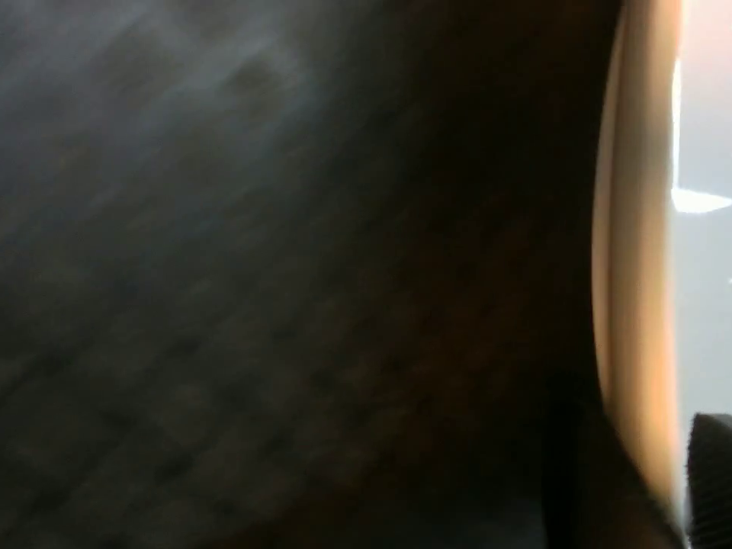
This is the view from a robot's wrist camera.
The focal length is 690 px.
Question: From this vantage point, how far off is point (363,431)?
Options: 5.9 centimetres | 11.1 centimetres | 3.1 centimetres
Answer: 11.1 centimetres

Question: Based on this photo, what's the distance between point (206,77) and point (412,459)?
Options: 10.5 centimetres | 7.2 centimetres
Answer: 7.2 centimetres

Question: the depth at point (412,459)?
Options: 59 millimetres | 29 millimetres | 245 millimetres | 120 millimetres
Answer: 120 millimetres

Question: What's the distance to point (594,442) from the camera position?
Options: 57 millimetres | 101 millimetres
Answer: 101 millimetres

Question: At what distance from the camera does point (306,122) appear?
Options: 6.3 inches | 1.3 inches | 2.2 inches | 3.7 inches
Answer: 3.7 inches

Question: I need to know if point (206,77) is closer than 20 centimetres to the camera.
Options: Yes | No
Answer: Yes

